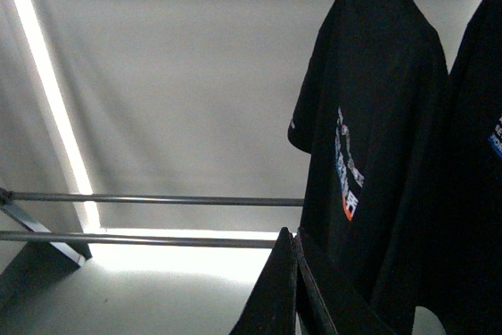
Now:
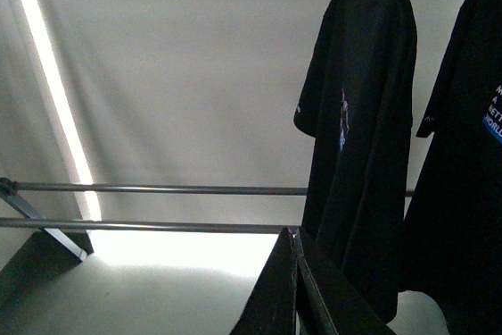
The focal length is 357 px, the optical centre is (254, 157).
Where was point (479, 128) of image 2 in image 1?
[484, 146]
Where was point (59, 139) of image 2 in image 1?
[56, 145]
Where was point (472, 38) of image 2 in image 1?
[479, 57]
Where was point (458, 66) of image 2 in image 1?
[465, 85]
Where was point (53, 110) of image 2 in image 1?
[50, 116]
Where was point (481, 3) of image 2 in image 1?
[489, 21]
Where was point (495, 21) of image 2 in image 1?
out of view
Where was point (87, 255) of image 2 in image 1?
[86, 260]
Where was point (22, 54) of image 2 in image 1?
[17, 59]
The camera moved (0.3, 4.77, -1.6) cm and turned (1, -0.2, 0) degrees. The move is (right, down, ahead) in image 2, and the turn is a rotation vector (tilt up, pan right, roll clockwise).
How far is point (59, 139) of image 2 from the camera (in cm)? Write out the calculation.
Same point in image 1: (56, 145)
Lens distortion: small
Corrected for the turn = (56, 145) rotated by (-1, 0.2, 0) degrees = (58, 151)
Parallax in y = 151 − 139 = 12 px
Pixels from centre = 151 − 157 = -6 px
Depth = (focal length × move down − pixels from centre × move ahead) / parallax = (357 × 4.77 − (-6) × (-1.6)) / 12 = (1702.89 − 9.6) / 12 = 1693.29 / 12 = 141.1 cm
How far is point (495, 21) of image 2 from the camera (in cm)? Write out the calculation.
Same point in image 1: out of view, so can't triangulate
Depth ≈ 57.1 cm
